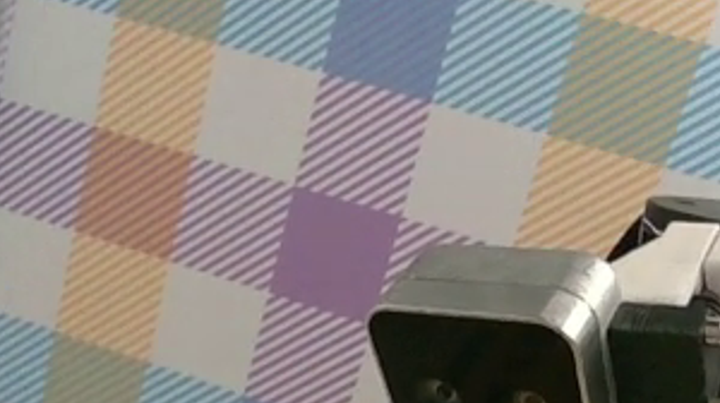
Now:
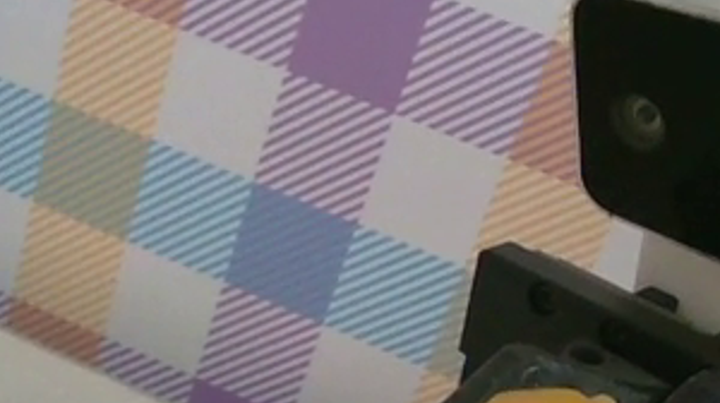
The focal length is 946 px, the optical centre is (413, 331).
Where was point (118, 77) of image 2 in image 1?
[115, 308]
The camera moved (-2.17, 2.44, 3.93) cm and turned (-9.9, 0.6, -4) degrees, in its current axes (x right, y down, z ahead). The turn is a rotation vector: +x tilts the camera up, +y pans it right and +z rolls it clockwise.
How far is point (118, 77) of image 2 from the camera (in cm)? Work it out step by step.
Same point in image 1: (115, 308)
Lens distortion: small
Without the rotation = (115, 308) rotated by (9.9, -0.6, 4) degrees = (106, 120)
Shift in y = 120 − 77 = 43 px
Pixels from centre = 120 − 331 = -211 px
Depth = (focal length × move down − pixels from centre × move ahead) / shift = (946 × 2.44 − (-211) × 3.93) / 43 = (2308.24 − (-829.23)) / 43 = 3137.47 / 43 = 73.0 cm
